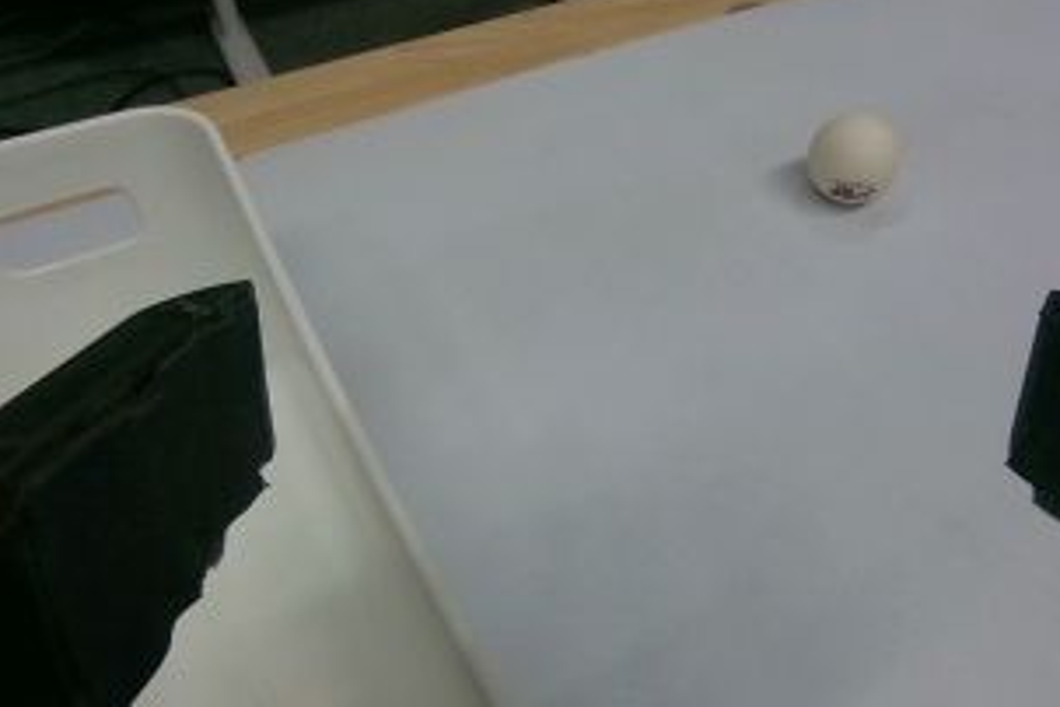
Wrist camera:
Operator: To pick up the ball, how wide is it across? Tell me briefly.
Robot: 1.5 inches wide.
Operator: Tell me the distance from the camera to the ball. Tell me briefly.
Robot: Depth: 13.0 inches.
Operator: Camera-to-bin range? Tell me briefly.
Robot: It's roughly 12.7 inches from the lens.
